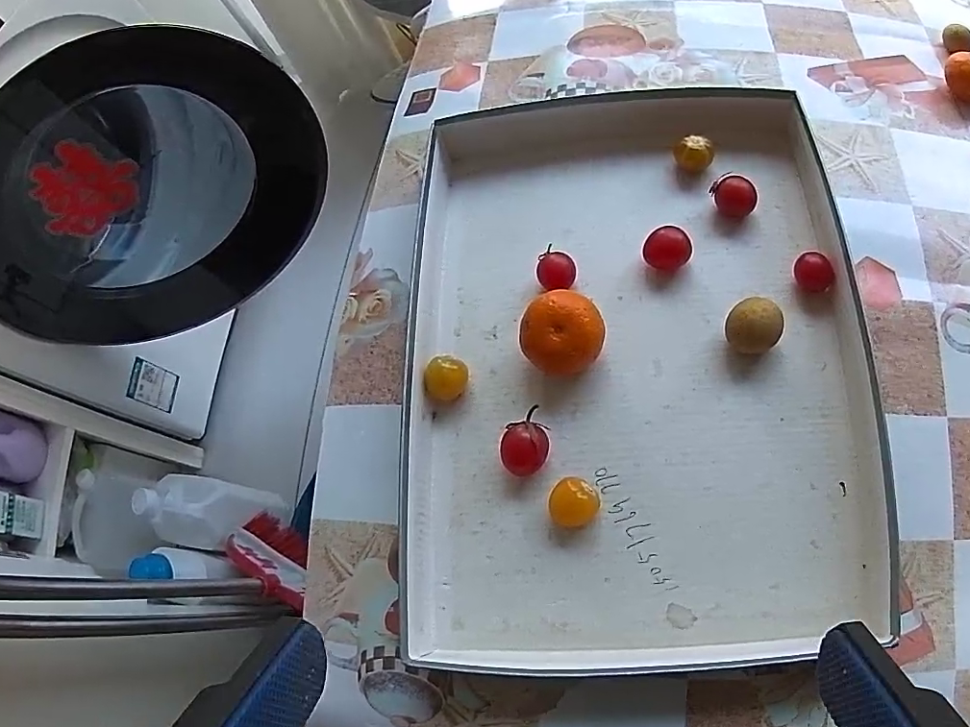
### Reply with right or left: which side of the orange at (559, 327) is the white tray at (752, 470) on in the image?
Right.

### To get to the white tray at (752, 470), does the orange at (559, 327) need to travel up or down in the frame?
Down.

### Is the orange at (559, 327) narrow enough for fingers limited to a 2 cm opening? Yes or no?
No.

